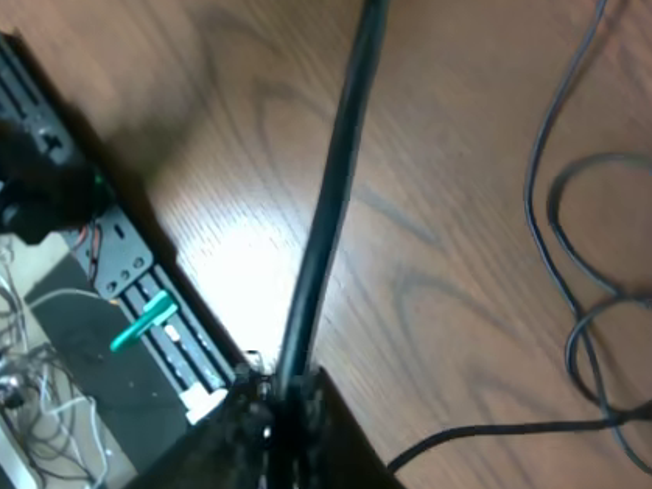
<question>camera to the spot at (424, 245) distance pls
Round it. Say it as you would aloud.</question>
<answer>Forty-three centimetres.</answer>
<question>Is the camera more than 20 centimetres away from the spot at (227, 73)? Write 1 for yes and 0 for no.</question>
<answer>1</answer>
<question>Is it more than 68 centimetres from the camera to the spot at (624, 282)? Write 1 for yes and 0 for no.</question>
<answer>0</answer>
<question>Tell me if the spot at (213, 103) is nearer to the camera than 20 centimetres. Write 1 for yes and 0 for no.</question>
<answer>0</answer>
